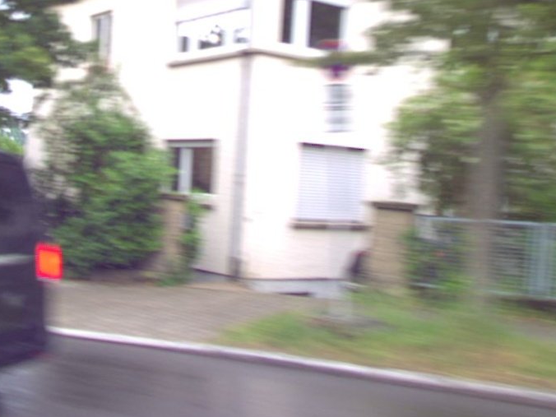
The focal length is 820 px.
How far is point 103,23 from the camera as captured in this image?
19.1 m

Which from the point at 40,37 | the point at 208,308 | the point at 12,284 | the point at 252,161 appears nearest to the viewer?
the point at 12,284

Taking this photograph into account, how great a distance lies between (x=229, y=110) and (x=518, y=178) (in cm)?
537

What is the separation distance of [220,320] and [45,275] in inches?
188

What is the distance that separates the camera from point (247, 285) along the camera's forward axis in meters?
14.7

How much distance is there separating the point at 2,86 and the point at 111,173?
2.88 meters

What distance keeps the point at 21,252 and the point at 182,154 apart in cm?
1114

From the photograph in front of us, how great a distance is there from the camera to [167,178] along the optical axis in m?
13.5

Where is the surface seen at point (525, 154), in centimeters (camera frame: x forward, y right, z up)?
(1297, 363, 80)

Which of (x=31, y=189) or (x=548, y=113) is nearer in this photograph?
(x=31, y=189)

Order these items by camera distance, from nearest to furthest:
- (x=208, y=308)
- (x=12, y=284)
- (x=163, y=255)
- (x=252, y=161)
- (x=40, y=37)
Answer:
(x=12, y=284)
(x=208, y=308)
(x=40, y=37)
(x=163, y=255)
(x=252, y=161)

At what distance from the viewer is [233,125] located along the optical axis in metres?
15.1

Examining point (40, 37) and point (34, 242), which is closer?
point (34, 242)

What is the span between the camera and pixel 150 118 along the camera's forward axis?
17259 millimetres

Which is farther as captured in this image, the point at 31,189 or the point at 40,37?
the point at 40,37

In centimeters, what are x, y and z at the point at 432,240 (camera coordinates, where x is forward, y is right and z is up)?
(1178, 207, -43)

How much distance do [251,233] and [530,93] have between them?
210 inches

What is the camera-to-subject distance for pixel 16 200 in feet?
18.4

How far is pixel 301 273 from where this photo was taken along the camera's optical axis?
51.1ft

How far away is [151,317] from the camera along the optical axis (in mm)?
10181

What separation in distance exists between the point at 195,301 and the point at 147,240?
6.55ft

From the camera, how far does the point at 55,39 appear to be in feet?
40.3

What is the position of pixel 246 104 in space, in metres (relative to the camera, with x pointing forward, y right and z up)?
(14.74, -0.60, 1.81)
